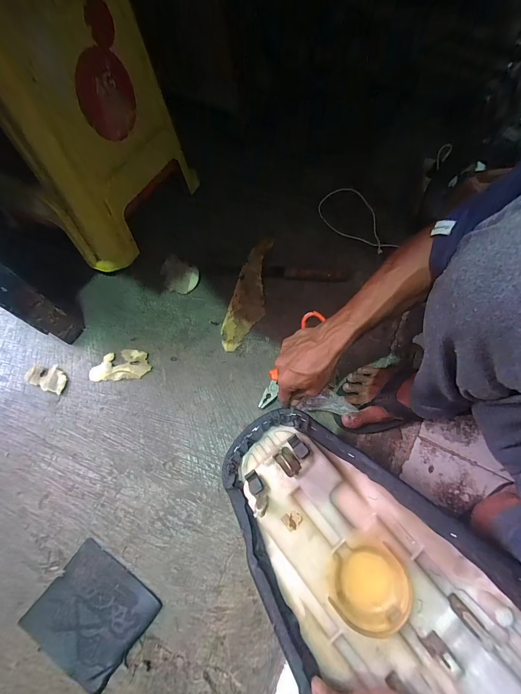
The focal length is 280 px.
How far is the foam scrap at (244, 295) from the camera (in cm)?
64.7
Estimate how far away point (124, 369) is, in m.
0.56
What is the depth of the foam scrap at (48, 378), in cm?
55.1
